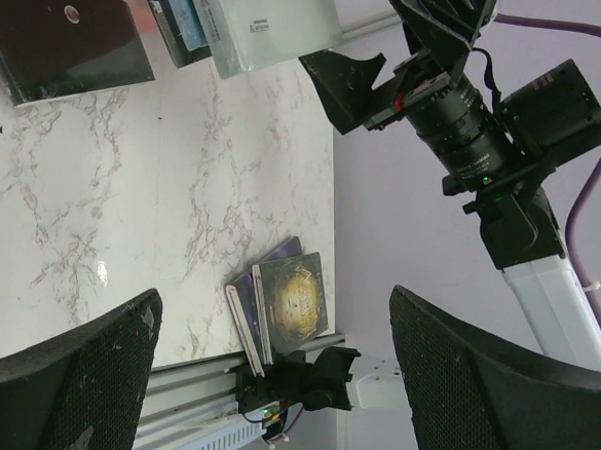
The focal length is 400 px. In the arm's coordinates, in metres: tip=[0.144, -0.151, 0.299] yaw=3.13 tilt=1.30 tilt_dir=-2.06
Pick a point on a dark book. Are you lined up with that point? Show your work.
Dark book: pixel (51, 48)
Spot straight below the gripper: left of the image
Error right in the image ≈ 0.036 m
Error up in the image ≈ 0.210 m
Image right, in the arm's axes = (cos(yaw), sin(yaw)) = (cos(3.13), sin(3.13)) = (-1.000, 0.012)
Image up, in the arm's axes = (-sin(yaw), cos(yaw)) = (-0.012, -1.000)
Move = error right × image right + error up × image up = 0.036 × (-1.000, 0.012) + 0.210 × (-0.012, -1.000) = (-0.039, -0.210) m
Target = tip + move = (0.144, -0.151) + (-0.039, -0.210) = (0.105, -0.361) m
Distance to move = √((-0.039)² + (-0.210)²) = 0.214 m
Lined up (within 0.02 m)? 0.214 ≥ 0.02, so no
